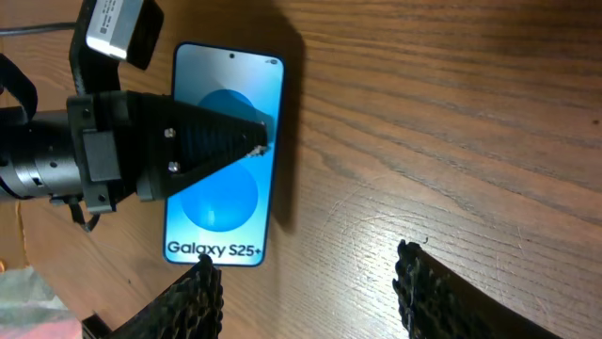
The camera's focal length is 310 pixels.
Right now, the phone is 15.4 cm from the gripper tips.
